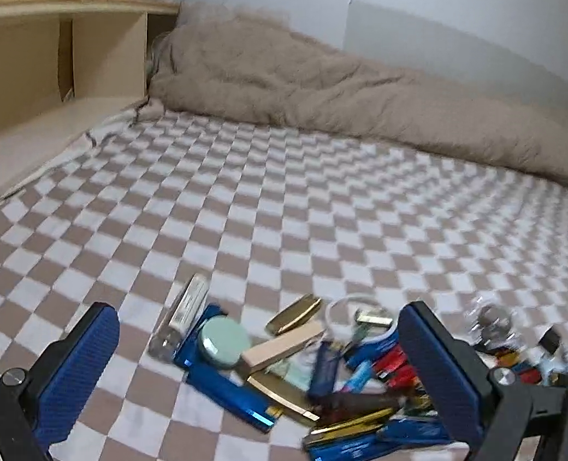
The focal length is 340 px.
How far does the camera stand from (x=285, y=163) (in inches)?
26.56

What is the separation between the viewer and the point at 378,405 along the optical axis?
0.821 feet

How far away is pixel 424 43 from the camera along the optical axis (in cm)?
98.8

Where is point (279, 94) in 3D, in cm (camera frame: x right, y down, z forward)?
(-0.8, -35.1, 81.8)

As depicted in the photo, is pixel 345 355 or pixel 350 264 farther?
pixel 350 264

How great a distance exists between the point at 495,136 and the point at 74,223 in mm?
1047

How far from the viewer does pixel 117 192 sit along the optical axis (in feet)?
1.51

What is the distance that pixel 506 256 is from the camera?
0.50 metres

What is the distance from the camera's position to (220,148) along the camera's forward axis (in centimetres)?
67.3

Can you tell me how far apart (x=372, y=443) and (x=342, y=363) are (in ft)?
0.30

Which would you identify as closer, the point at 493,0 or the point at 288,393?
the point at 288,393

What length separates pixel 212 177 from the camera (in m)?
0.56

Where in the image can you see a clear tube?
[184, 316]

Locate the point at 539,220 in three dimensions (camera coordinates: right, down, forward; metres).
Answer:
(0.622, -0.012, 0.640)

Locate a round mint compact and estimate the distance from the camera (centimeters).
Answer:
(225, 337), 28.9 centimeters

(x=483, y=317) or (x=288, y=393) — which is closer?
(x=288, y=393)

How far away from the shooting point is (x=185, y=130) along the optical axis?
0.72m

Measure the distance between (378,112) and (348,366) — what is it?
0.75 m

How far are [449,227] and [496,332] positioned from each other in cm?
26.3
